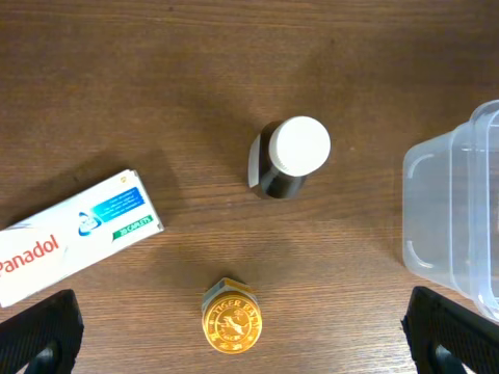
What's the lateral misalignment of the white cap relative to the jaws? Report lengths in millimeters. Roughly is fine. Just the number. Positive means right. +29
Distance the end effector must still advance to come level with the white cap? Report lengths in millimeters. Roughly is fine. Just the number. 98
Vertical offset of the white cap w.r.t. gripper axis, tool frame. Report lengths in millimeters. Roughly is fine. Just the number. Positive means down. -14
The white Panadol box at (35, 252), relative to the gripper: left side or right side? left
Compared with the jaws, is the container at (461, 170) on the left or the right? right
Does aligning the hand with the gold-lidded jar involve moving right? Answer yes or no. no
